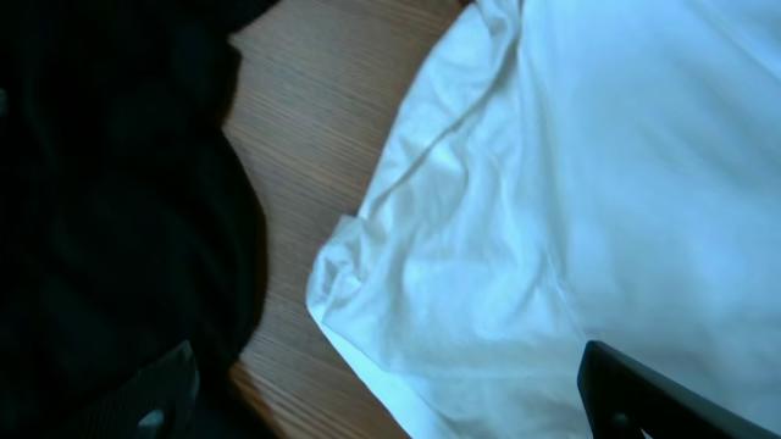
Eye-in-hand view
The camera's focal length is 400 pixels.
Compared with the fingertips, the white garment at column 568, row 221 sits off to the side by 9.8 cm to the right.
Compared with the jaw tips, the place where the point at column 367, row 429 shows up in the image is lower.
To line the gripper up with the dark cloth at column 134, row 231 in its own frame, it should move 15.2 cm to the left and 3.6 cm down.
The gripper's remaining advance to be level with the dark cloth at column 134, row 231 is 13.6 cm.
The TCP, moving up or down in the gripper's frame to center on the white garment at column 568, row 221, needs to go 2.4 cm down.
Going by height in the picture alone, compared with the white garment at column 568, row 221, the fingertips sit lower.
